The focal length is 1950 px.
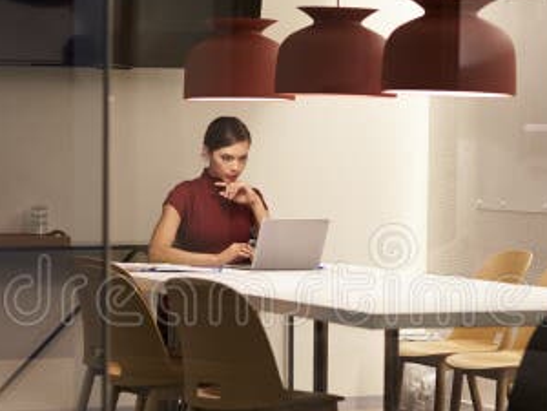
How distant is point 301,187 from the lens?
4.53m

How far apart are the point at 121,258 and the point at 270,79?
0.55 metres

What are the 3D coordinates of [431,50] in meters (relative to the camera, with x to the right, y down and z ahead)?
(0.38, -0.37, 4.67)

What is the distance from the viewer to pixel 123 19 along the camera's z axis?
4566 mm

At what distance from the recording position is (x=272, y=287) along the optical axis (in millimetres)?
4508

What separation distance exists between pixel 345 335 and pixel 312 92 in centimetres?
62

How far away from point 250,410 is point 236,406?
4 cm

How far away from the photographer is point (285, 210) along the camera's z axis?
4.51m

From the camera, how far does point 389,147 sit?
15.2 ft

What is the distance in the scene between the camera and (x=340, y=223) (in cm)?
459

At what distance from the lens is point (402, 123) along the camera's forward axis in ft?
15.2

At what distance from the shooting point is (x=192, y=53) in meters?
4.52

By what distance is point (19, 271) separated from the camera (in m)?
5.12

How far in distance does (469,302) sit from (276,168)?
0.64m

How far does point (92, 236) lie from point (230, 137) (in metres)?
0.44

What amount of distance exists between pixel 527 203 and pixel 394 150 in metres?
0.47

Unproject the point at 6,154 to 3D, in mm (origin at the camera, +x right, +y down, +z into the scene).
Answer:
(-690, -132, 5057)

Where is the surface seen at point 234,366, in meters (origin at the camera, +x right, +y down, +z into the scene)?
(-0.09, 0.38, 4.66)
